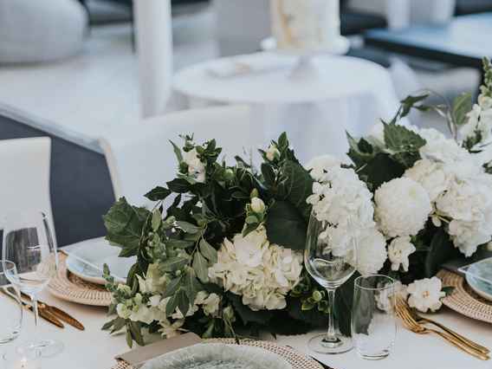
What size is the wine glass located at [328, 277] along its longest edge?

about 0.19 meters

